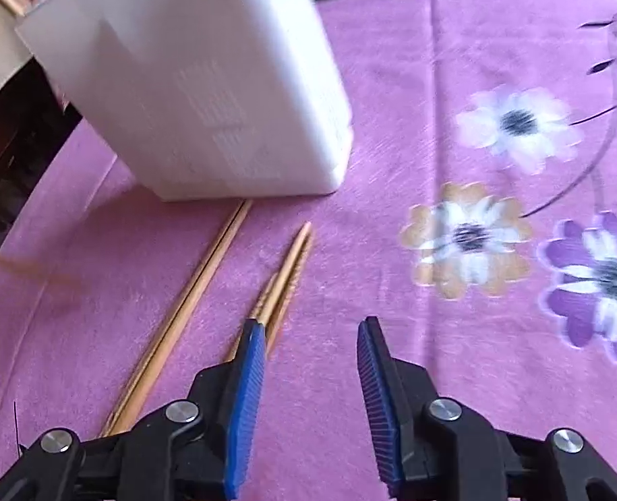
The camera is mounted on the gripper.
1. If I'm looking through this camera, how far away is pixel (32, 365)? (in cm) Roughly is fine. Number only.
23
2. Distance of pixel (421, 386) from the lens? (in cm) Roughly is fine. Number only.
9
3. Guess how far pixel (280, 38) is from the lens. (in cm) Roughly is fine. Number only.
15
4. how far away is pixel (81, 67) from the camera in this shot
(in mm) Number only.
168
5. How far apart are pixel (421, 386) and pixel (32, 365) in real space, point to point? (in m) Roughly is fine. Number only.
0.26
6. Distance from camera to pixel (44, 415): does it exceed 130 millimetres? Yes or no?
Yes
